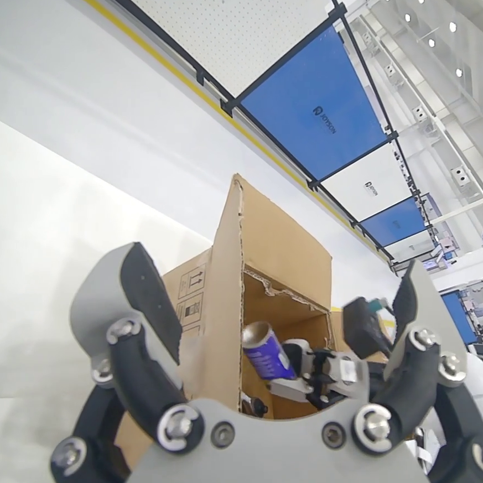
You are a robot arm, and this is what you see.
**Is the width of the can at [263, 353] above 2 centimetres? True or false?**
True

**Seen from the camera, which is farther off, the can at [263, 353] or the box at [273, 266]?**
The box

